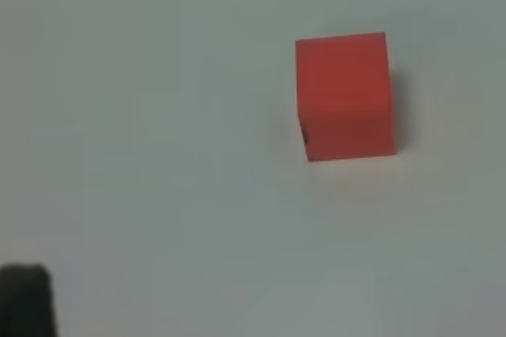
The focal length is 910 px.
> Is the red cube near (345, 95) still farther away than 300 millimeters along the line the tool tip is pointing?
No.
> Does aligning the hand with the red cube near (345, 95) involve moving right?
Yes.
